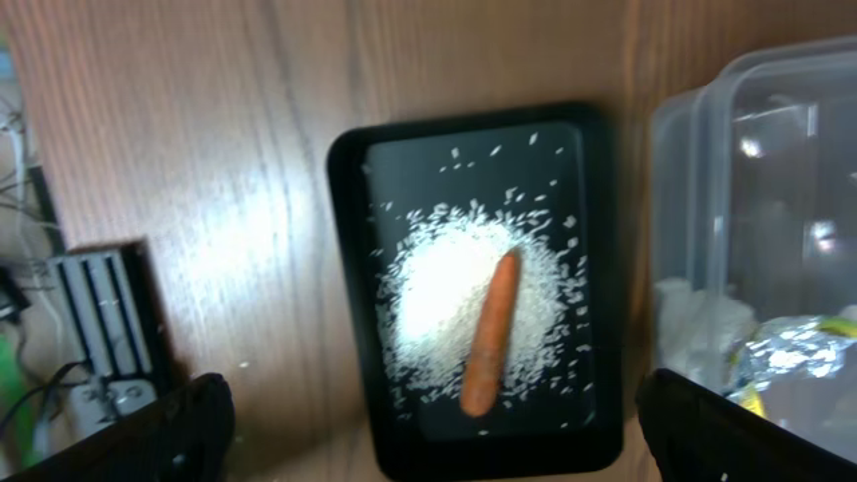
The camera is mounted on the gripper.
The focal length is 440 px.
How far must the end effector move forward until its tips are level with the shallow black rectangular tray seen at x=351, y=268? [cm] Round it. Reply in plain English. In the pointing direction, the distance still to close between the jaws and the shallow black rectangular tray seen at x=351, y=268 is 21 cm.
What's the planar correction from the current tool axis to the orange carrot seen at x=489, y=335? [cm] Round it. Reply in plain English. The alignment correction needed for the orange carrot seen at x=489, y=335 in the end effector's frame is 4 cm to the right and 14 cm down.
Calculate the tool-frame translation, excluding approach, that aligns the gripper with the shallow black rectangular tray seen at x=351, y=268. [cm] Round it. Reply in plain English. To center the shallow black rectangular tray seen at x=351, y=268 on the tool axis, the gripper moves 6 cm to the left and 9 cm down.
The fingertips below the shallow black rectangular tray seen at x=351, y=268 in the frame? Yes.
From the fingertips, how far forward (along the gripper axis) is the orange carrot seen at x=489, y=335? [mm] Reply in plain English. In the pointing direction, the distance still to close between the jaws and the orange carrot seen at x=489, y=335 is 193 mm.
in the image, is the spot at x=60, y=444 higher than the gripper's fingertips No.
